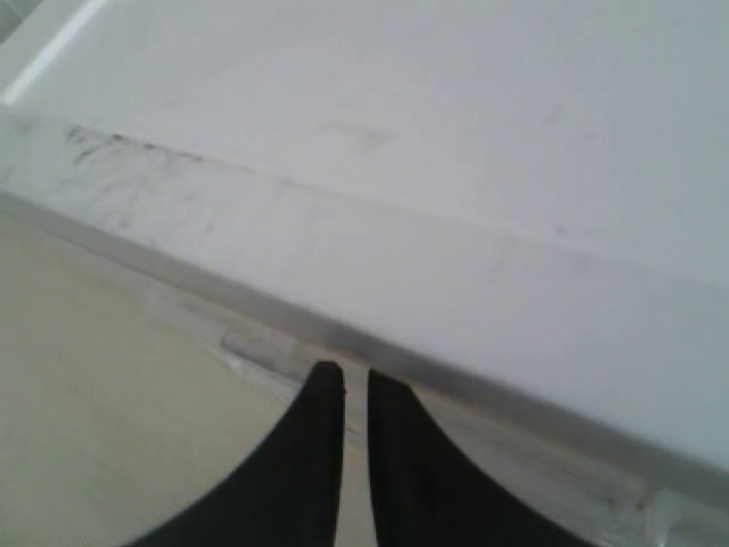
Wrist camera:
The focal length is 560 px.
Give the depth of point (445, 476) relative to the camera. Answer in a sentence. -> The distance from the camera to point (445, 476) comes out to 7.6 cm.
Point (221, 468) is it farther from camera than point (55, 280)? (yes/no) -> no
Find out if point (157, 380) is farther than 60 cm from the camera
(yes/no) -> no
